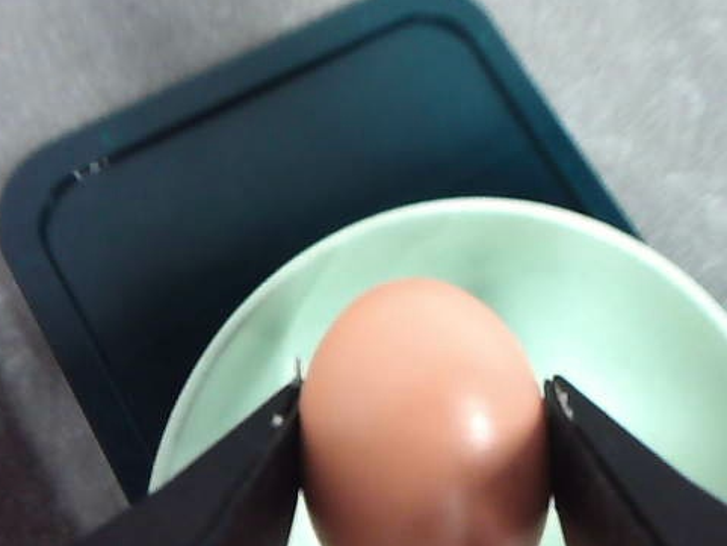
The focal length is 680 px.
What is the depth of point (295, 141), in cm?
21.6
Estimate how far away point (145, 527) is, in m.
0.080
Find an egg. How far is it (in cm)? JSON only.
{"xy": [428, 481], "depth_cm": 10.1}
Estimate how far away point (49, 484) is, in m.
0.182
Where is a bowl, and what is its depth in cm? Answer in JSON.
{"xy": [605, 315], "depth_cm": 17.5}
